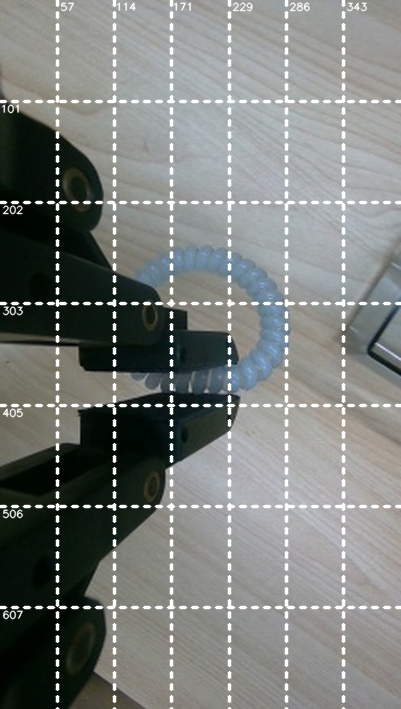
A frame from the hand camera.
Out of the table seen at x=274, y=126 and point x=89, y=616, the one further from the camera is the table seen at x=274, y=126.
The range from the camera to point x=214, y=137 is 18.3 cm.
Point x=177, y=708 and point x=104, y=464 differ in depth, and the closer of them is point x=104, y=464.
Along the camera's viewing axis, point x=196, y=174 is 18.4 cm out.
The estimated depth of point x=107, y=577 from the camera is 19.0 cm.
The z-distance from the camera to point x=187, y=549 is 18.6 cm.
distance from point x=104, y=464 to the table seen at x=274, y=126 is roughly 18.3 cm
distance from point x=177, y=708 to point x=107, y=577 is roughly 7.6 cm
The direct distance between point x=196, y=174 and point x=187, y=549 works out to 19.2 cm.
